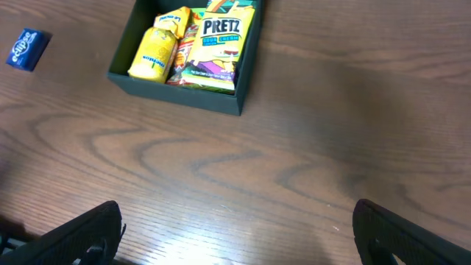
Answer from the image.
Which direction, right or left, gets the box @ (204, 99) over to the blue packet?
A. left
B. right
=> A
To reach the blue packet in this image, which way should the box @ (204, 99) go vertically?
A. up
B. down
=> A
